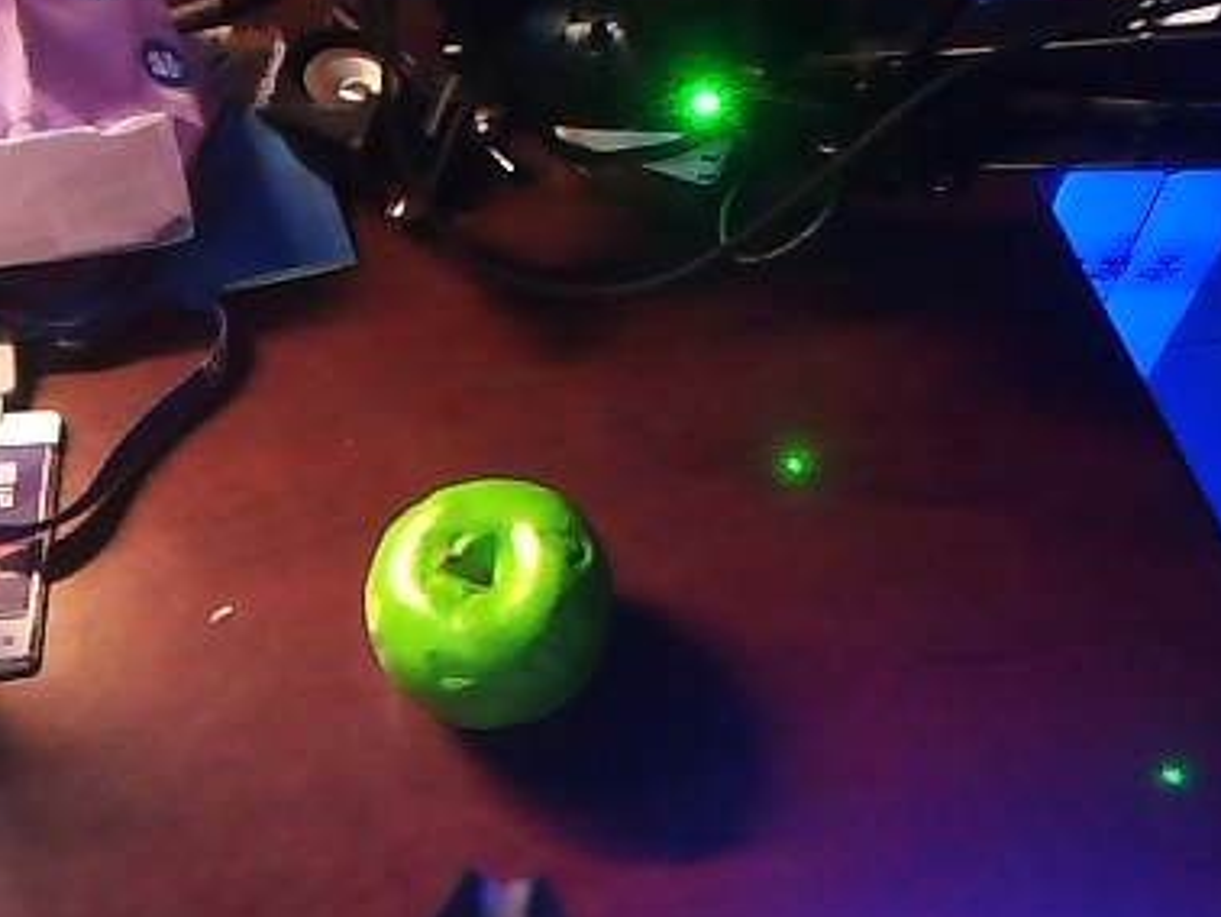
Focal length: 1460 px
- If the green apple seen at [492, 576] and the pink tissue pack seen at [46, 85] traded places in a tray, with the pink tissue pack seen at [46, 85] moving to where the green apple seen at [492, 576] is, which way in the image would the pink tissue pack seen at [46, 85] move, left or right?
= right
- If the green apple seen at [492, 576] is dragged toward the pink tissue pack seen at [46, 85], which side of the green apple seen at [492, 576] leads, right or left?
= left
